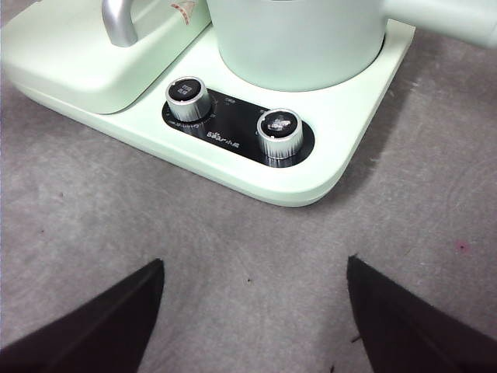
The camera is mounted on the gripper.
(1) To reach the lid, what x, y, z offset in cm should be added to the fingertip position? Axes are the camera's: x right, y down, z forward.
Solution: -17.1, -14.4, 18.3
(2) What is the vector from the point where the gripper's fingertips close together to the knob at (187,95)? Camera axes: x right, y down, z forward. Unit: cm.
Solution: -5.5, -10.2, 15.8
